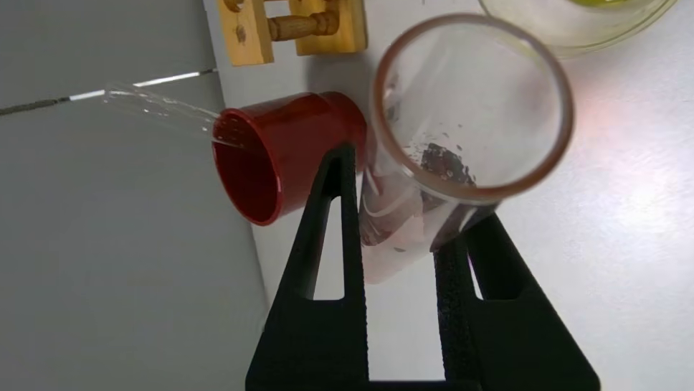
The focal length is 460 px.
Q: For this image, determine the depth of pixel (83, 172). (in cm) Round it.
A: 41 centimeters
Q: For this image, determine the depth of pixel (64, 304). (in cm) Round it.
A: 42 centimeters
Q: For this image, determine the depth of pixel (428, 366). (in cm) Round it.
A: 39 centimeters
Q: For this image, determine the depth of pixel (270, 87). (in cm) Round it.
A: 41 centimeters
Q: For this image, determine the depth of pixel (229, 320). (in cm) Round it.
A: 55 centimeters
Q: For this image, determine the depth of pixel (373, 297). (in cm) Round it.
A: 41 centimeters
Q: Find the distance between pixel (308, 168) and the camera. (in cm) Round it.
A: 30 centimeters
